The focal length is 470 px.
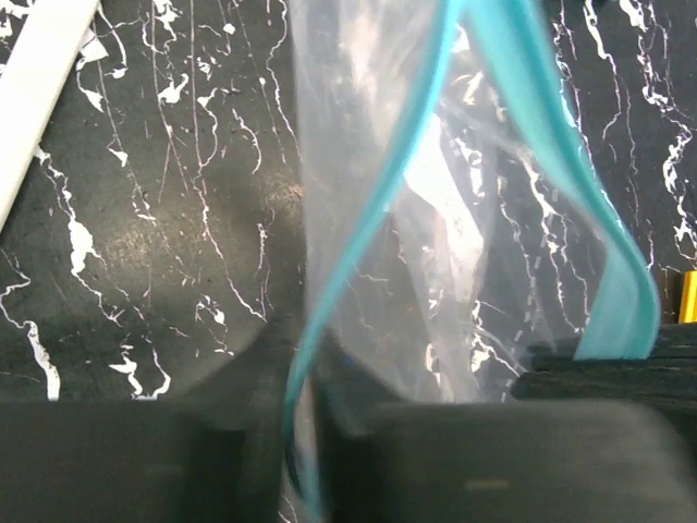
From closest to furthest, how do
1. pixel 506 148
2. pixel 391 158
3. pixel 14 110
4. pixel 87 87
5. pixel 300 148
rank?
pixel 14 110 → pixel 87 87 → pixel 300 148 → pixel 391 158 → pixel 506 148

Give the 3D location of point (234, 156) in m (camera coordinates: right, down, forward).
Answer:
(-0.068, -0.063, 0.277)

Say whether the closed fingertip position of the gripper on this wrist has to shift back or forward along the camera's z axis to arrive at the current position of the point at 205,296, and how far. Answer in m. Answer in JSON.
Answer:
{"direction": "forward", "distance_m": 0.116}

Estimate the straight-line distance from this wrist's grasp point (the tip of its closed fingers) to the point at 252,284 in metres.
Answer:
0.14

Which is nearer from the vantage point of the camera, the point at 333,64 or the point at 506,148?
the point at 333,64

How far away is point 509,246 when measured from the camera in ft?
1.19

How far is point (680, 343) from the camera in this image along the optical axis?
0.340 feet

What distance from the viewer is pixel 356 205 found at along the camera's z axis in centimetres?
30.8

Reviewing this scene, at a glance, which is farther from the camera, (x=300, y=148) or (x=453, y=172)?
(x=453, y=172)

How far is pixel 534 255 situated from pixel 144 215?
0.28 m

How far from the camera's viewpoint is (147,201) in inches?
10.01

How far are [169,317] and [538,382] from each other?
20.1cm

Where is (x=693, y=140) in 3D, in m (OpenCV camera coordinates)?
(0.315, -0.111, 0.459)

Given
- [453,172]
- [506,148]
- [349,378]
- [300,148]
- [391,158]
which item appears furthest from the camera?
[506,148]

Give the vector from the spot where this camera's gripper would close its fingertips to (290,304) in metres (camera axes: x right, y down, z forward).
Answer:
(-0.020, 0.007, 0.138)

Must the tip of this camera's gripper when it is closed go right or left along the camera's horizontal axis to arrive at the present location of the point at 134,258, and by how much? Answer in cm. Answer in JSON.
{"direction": "left", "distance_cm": 10.2}

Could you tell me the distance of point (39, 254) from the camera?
0.23 m

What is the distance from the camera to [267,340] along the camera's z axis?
0.12 meters

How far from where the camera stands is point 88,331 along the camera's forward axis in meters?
0.24

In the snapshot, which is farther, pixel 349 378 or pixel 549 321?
pixel 549 321

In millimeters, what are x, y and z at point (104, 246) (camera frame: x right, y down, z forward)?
(-132, -8, 243)

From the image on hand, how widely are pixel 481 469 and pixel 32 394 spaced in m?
0.26

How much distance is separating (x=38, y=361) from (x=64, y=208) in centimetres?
8.0

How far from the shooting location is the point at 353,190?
1.009 feet

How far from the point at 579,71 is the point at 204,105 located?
31.0 centimetres

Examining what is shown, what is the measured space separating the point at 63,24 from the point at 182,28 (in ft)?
0.22

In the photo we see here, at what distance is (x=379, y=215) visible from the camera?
315 mm
